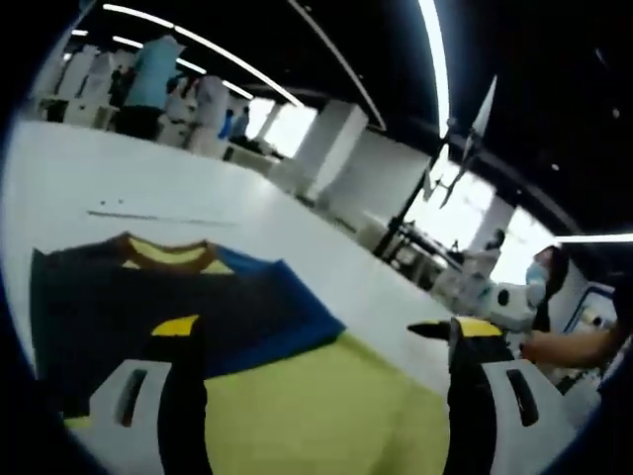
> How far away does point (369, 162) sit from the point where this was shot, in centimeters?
Roughly 449.4cm.
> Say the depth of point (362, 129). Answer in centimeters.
It's 423.0cm away.
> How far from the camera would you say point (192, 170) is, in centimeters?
51.5cm from the camera.
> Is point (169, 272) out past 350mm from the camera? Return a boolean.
false
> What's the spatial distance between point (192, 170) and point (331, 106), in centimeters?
About 429.5cm.
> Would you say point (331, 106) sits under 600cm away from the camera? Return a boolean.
true
